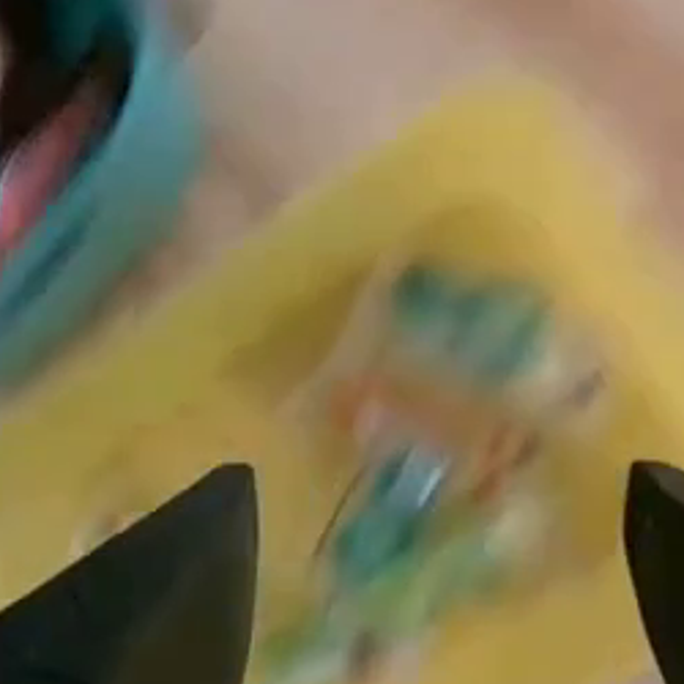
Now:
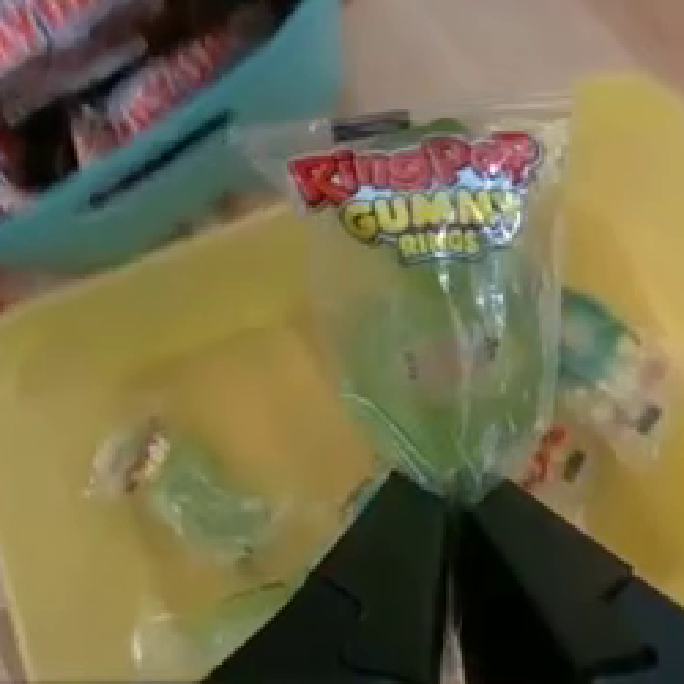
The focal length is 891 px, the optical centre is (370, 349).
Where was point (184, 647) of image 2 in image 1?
out of view
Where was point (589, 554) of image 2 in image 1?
on the gripper
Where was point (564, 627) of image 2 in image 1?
on the gripper
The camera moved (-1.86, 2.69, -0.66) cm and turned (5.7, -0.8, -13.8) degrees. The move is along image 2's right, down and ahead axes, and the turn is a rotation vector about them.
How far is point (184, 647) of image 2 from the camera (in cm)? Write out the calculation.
Same point in image 1: out of view, so can't triangulate
Depth by eye ≈ 24.8 cm
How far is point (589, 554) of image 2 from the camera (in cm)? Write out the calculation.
Same point in image 1: it moves with the camera, so can't triangulate
Depth by eye ≈ 7.9 cm
